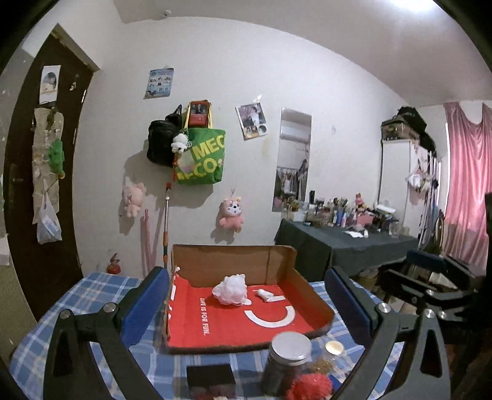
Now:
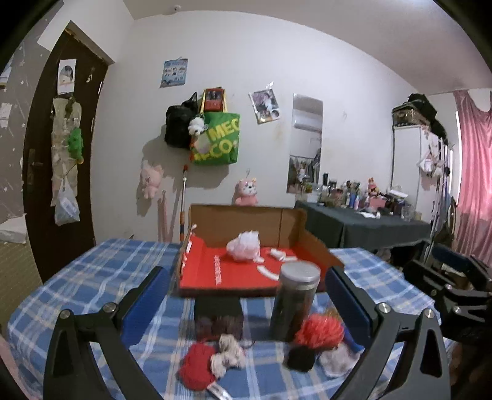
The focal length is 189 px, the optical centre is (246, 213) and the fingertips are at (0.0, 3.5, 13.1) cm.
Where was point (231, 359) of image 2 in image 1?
out of view
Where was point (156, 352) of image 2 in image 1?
out of view
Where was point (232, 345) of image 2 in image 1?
out of view
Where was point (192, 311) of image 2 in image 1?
[184, 369]
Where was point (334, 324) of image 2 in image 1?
[323, 382]
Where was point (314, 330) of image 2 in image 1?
[303, 391]
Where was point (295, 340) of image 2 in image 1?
[285, 397]
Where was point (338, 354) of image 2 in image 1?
out of view
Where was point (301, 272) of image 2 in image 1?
[293, 349]
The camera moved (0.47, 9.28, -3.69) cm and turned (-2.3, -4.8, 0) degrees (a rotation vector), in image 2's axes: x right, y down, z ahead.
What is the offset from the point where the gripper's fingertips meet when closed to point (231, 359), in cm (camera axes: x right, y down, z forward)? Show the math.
Same point in image 1: out of view, so can't triangulate
Estimated depth ~ 18.1 cm
Right of the camera ~ -1.8 cm
Down from the camera ~ 17.9 cm
Offset = (right, down, depth) - fingertips = (-1.8, 17.9, 18.1) - (0.0, 3.5, 13.1) = (-1.8, 14.4, 5.0) cm
Would the fingertips close on that exact spot? no
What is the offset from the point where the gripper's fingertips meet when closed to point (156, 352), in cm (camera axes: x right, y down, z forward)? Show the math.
Same point in image 1: out of view, so can't triangulate
Estimated depth ~ 19.3 cm
Right of the camera ~ -12.9 cm
Down from the camera ~ 19.8 cm
Offset = (right, down, depth) - fingertips = (-12.9, 19.8, 19.3) - (0.0, 3.5, 13.1) = (-12.9, 16.3, 6.2) cm
Would the fingertips close on that exact spot? no
